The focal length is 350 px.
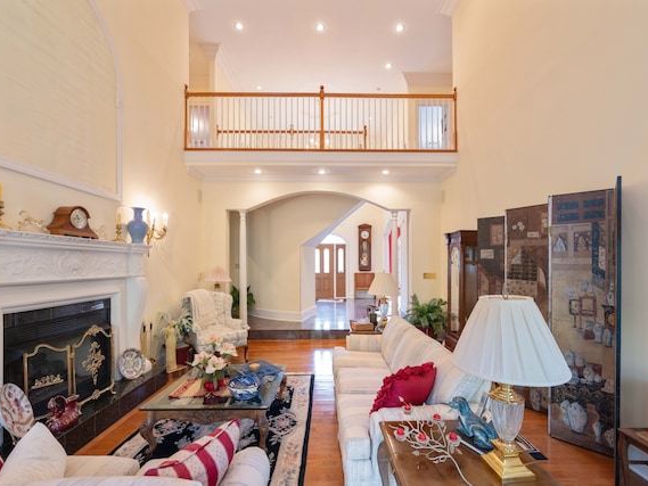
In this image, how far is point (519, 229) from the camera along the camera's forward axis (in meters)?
3.47

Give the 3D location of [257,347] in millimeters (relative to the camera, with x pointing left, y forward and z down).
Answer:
(1104, 5951, 1762)

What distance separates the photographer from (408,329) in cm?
343

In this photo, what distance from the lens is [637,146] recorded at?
232 centimetres

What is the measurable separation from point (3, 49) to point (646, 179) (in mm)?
4469

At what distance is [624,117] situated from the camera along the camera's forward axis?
2.41 meters

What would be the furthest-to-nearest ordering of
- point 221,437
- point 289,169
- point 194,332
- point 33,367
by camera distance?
point 289,169, point 194,332, point 33,367, point 221,437

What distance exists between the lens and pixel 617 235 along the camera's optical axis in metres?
2.32

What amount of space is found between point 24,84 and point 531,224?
4.40 metres

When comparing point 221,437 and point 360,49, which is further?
point 360,49

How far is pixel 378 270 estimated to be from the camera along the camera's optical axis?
461 inches

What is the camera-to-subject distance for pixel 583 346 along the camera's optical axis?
2667mm

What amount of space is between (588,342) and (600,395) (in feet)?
1.24

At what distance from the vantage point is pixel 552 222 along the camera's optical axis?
2.88 metres

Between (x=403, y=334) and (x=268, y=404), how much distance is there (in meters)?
1.42

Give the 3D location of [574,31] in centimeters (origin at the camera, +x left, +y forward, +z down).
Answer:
(-207, 286, -175)

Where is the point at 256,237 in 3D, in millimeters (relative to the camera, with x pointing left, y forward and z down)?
(1476, 7817, -125)

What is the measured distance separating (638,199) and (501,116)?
210 cm

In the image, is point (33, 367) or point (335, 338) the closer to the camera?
point (33, 367)

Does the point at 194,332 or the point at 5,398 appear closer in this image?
the point at 5,398

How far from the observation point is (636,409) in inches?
92.0

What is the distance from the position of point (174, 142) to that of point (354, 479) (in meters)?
4.96

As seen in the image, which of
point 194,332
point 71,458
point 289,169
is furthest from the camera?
point 289,169
